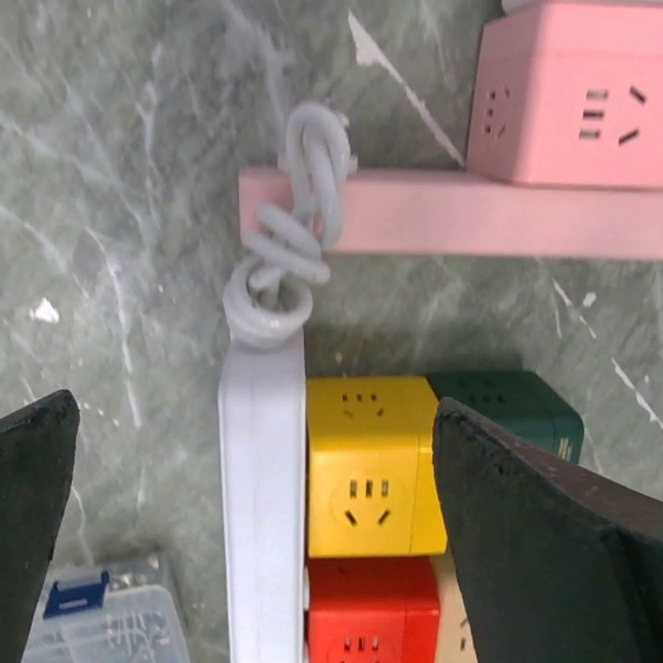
Prompt: On the horizontal interval spanning the centers of the white strip located at x=264, y=496 and the pink plug-in cube located at x=586, y=98, which end, left or right, is the white strip located at x=264, y=496 at?
Response: left

Prompt: Looking at a see-through print of this image from the printed side, is the white strip located at x=264, y=496 to the right or left of the pink plug-in cube located at x=586, y=98?
Response: left

